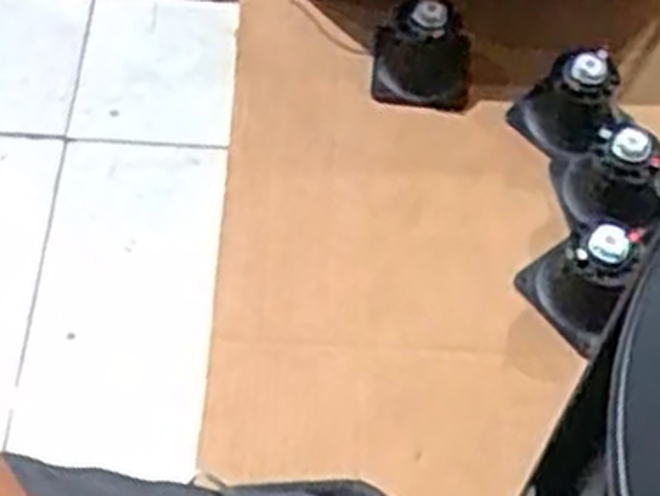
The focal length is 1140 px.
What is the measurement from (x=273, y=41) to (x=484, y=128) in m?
0.219

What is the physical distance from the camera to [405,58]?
1033mm

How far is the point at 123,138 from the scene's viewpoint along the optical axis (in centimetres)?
100.6

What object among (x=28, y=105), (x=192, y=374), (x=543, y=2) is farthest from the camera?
(x=543, y=2)

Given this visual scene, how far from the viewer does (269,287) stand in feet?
3.106

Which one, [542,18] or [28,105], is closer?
[28,105]

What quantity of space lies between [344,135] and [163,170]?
16.7cm

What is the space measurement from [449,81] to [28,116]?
1.239 feet

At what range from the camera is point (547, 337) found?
935mm

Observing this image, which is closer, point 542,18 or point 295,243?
point 295,243

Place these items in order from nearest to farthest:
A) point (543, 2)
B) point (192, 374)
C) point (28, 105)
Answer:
point (192, 374), point (28, 105), point (543, 2)

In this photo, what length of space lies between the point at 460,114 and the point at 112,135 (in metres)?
0.315

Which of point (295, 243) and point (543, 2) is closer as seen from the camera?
point (295, 243)

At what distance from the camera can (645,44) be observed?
1.172 metres

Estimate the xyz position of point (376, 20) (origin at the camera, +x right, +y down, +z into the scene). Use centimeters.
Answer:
(4.4, -21.5, 106.4)

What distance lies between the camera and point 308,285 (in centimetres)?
95.0

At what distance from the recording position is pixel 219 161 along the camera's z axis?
1.003m

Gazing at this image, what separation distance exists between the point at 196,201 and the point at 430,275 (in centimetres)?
20.9

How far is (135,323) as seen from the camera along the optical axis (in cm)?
91.4

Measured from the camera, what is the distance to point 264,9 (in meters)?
1.089

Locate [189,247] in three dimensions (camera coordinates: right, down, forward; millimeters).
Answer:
(-116, -1, 948)

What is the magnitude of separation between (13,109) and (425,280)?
1.306 ft

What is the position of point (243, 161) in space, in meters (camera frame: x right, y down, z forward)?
(-0.077, -0.077, 1.012)
